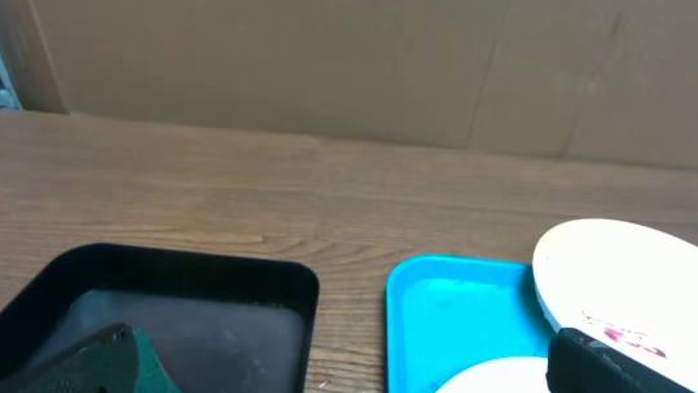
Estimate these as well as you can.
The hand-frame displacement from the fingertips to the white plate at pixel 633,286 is 25.1 cm right, 15.7 cm down and 22.3 cm forward.
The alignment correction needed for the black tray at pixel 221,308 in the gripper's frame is 9.1 cm left and 14.3 cm down.
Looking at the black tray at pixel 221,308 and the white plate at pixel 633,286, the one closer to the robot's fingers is the black tray.
